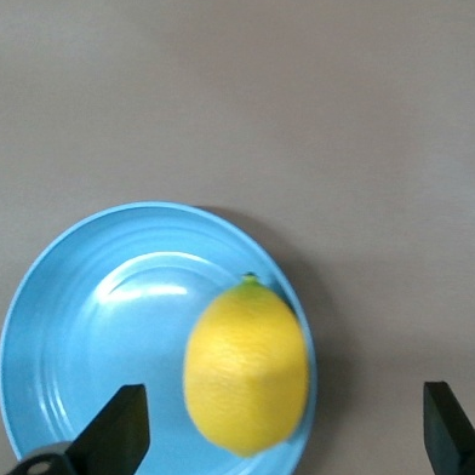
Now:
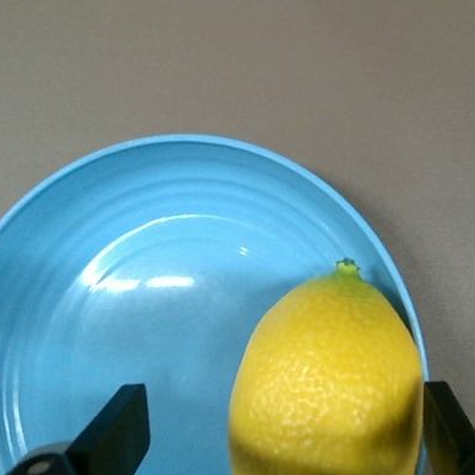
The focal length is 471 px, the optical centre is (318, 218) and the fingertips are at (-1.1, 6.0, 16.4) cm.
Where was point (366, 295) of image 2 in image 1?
[258, 295]
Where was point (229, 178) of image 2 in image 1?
[173, 227]
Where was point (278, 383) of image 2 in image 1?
[205, 359]
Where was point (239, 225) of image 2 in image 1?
[185, 256]
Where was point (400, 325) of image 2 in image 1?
[283, 311]
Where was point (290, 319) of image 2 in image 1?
[209, 318]
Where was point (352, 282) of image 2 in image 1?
[249, 288]
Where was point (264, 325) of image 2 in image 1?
[198, 323]
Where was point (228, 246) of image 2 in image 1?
[181, 271]
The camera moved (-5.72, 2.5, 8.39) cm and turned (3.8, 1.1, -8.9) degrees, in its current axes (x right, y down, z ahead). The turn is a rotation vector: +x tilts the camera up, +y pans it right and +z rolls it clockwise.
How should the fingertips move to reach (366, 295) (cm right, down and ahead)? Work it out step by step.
Same point in image 1: (258, 295)
Lens distortion: small
Corrected for the turn = (258, 295) rotated by (-3.8, -1.1, 8.9) degrees = (234, 316)
Shift in x = 234 - 366 = -132 px
Pixels from centre = 234 - 318 = -84 px
Depth = (focal length · move right - pixels from centre · move ahead) / shift = (471 · (-5.72) - (-84) · 8.39) / (-132) = (-2694.12 - (-704.76)) / (-132) = -1989.36 / (-132) = 15.1 cm
Right of the camera = (x - centre x) · depth / focal length = (366 - 318) · 15.1 / 471 = 1.5 cm
Down from the camera = (y - centre y) · depth / focal length = (295 - 218) · 15.1 / 471 = 2.5 cm
From the fingertips = (right, down, depth) - fingertips = (1.5, 2.5, 15.1) - (-1.1, 6.0, 16.4) = (2.6, -3.5, -1.3) cm
Between the fingers? no
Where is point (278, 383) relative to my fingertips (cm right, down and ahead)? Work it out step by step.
Same point in image 1: (205, 359)
Lens distortion: small
Corrected for the turn = (205, 359) rotated by (-3.8, -1.1, 8.9) degrees = (169, 374)
Shift in x = 169 - 278 = -109 px
Pixels from centre = 169 - 318 = -149 px
Depth = (focal length · move right - pixels from centre · move ahead) / shift = (471 · (-5.72) - (-149) · 8.39) / (-109) = (-2694.12 - (-1250.11)) / (-109) = -1444.01 / (-109) = 13.2 cm
Right of the camera = (x - centre x) · depth / focal length = (278 - 318) · 13.2 / 471 = -1.1 cm
Down from the camera = (y - centre y) · depth / focal length = (383 - 218) · 13.2 / 471 = 4.6 cm
From the fingertips = (right, down, depth) - fingertips = (-1.1, 4.6, 13.2) - (-1.1, 6.0, 16.4) = (0.0, -1.4, -3.2) cm
Between the fingers? maybe
